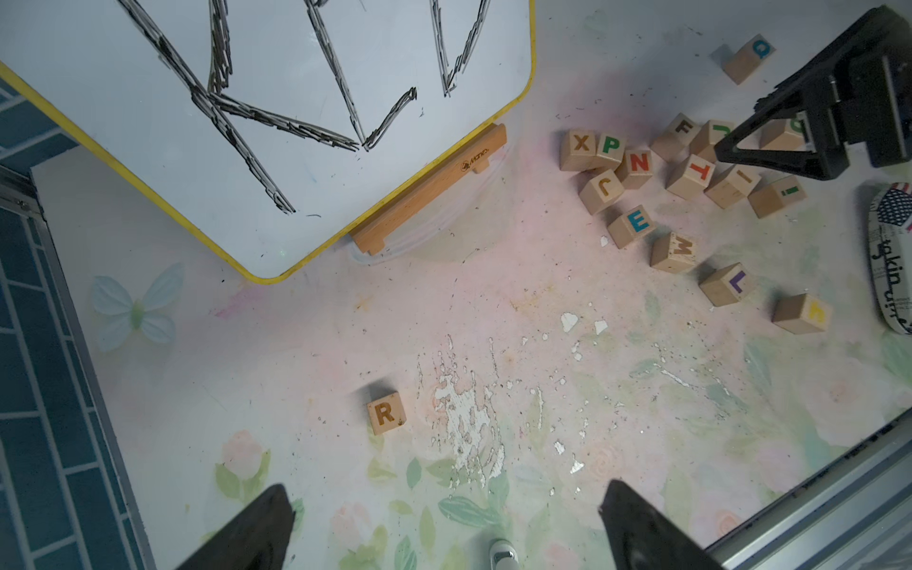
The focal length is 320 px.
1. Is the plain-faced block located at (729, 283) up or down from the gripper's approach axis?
down
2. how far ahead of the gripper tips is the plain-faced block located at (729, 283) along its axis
around 246 millimetres
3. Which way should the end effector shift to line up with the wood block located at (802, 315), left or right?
right
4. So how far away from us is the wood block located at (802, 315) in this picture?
around 332 millimetres
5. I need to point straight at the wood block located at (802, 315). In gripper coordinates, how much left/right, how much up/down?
right: 372 millimetres, down: 70 millimetres
